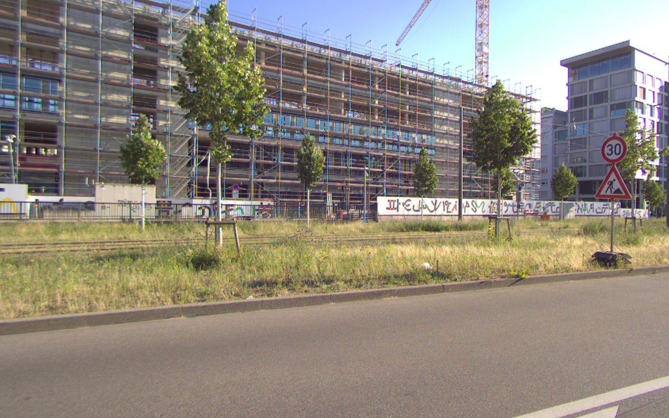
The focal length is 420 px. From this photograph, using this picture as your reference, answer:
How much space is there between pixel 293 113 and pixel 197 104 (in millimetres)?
42173

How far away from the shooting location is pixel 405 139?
5706cm

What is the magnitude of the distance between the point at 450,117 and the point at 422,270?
58.0 m

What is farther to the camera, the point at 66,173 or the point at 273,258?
the point at 66,173

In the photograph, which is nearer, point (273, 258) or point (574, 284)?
point (574, 284)

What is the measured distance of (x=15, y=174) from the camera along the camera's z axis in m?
34.8

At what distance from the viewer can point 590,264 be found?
8.74 meters

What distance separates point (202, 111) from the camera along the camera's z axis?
9816 millimetres

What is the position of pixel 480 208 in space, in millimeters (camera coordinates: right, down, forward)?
(20160, -139, 56649)

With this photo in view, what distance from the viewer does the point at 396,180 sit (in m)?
57.7

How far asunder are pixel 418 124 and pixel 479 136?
4694cm

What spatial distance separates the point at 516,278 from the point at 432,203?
45.5 m

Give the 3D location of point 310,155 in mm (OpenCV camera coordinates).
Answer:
(-1524, -3343, 27156)

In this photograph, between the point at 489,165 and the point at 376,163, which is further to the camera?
the point at 376,163

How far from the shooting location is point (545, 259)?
358 inches

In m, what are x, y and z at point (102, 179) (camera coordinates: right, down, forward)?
(-21.67, -2.70, 39.52)

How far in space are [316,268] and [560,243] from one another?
8.14 meters

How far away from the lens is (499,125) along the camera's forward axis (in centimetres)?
1439

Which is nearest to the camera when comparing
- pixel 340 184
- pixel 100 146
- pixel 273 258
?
pixel 273 258

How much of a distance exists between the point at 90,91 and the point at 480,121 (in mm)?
37692

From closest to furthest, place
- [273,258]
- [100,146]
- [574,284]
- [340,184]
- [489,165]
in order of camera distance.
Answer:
[574,284] → [273,258] → [489,165] → [100,146] → [340,184]

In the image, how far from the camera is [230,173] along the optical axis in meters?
45.9

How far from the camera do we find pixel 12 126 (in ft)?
113
